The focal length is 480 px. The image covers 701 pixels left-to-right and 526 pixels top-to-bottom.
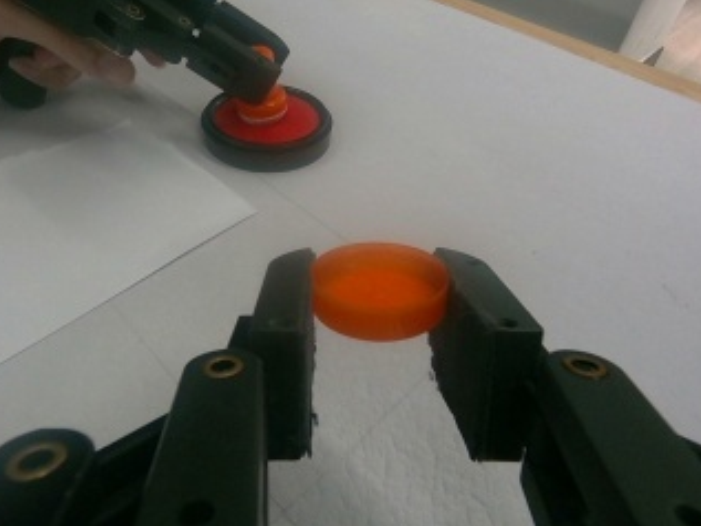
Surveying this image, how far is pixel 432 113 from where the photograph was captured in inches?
11.67

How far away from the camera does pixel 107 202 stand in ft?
0.691

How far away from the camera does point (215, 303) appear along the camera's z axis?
179 mm

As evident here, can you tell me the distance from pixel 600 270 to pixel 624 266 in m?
0.013

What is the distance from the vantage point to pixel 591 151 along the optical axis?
0.283m

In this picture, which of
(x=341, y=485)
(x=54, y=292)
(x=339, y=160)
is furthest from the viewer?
(x=339, y=160)

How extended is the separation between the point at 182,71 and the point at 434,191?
0.183 metres

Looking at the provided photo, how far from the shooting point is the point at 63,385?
0.150m

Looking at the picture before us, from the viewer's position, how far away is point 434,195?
0.239 m

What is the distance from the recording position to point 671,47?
2053 millimetres

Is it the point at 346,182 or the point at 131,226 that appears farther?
the point at 346,182

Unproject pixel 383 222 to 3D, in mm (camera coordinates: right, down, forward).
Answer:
(15, -19, 221)

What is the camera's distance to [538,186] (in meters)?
0.254

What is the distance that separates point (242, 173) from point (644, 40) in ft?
5.995

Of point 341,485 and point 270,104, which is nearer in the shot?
point 341,485

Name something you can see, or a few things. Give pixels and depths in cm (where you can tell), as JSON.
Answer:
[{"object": "disc", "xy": [266, 124], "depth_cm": 24.5}, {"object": "shallow orange cap", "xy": [379, 288]}]

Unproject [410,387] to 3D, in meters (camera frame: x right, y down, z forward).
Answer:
(0.020, 0.042, 0.163)

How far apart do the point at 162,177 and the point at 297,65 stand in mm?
146
